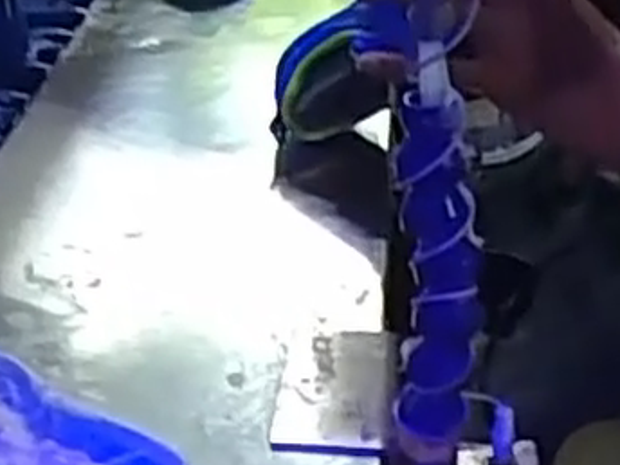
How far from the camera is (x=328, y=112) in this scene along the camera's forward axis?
69.6 centimetres

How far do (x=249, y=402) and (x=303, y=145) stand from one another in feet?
0.803

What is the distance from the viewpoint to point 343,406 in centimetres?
50.0

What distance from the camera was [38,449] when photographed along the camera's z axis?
1.478ft

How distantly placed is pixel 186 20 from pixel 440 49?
0.568 meters

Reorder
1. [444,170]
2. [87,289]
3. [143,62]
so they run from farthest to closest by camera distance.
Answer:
[143,62], [87,289], [444,170]

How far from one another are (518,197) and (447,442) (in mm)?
513

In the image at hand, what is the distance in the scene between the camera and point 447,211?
0.438m

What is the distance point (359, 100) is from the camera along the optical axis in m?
0.690

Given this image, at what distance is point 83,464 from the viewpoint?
443mm

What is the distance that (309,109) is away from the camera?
0.697 meters

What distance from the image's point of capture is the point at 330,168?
70.9 cm

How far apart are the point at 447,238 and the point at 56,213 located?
0.293 m

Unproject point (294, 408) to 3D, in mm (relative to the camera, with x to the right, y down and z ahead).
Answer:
(-6, 72, 496)

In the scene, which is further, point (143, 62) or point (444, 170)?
point (143, 62)

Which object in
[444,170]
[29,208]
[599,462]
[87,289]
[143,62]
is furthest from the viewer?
[143,62]

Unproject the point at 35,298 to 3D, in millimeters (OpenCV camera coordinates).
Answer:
(-137, 33, 594)

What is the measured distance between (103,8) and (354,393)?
0.563m

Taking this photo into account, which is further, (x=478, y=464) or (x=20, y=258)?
(x=20, y=258)

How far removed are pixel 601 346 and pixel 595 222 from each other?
5.52 inches

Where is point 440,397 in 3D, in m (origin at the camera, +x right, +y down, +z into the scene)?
(0.049, 0.063, 0.460)

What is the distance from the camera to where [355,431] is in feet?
1.586

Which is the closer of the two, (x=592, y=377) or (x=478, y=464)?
(x=478, y=464)
